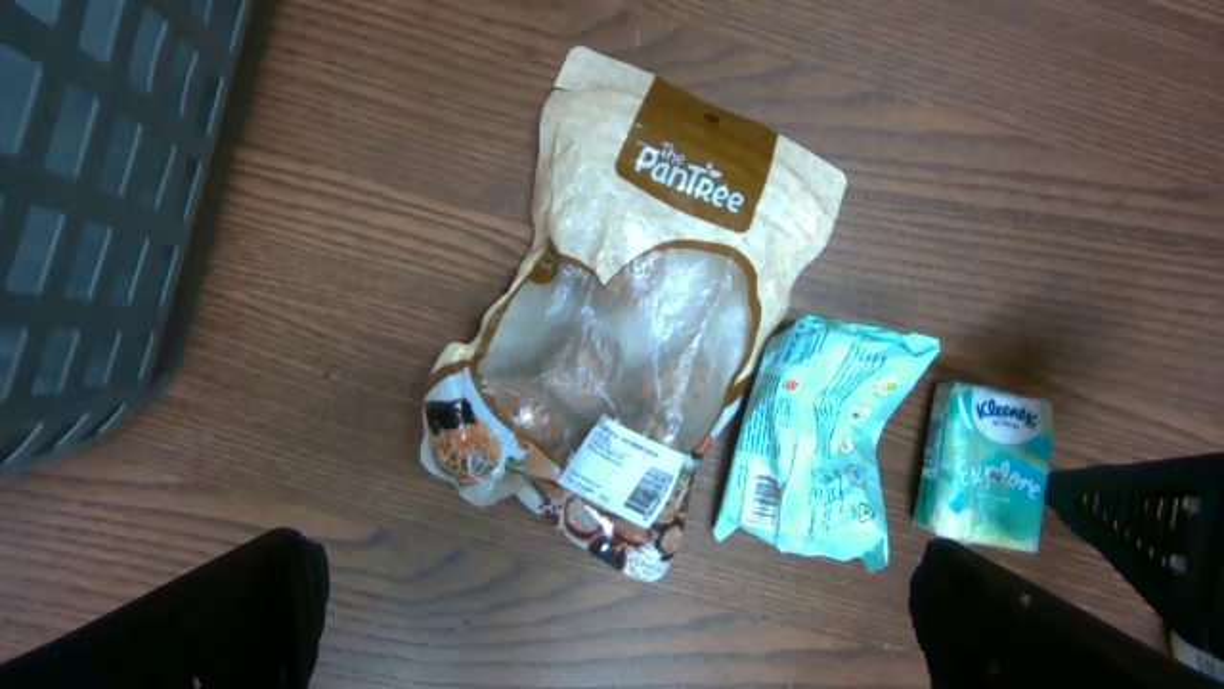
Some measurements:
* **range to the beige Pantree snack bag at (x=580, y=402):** 0.276 meters
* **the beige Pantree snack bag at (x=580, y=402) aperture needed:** 0.119 meters
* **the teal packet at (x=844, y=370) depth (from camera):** 0.286 meters
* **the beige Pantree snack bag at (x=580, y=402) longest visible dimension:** 0.212 meters
